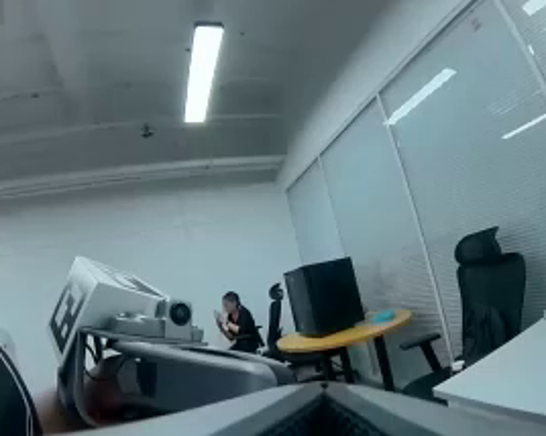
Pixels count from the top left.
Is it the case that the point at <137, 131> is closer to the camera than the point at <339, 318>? No.
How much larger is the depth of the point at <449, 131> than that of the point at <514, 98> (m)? 0.43
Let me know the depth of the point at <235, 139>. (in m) 4.30
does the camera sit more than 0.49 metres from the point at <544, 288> Yes.
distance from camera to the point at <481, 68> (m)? 1.36
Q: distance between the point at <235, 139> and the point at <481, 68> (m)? 3.37
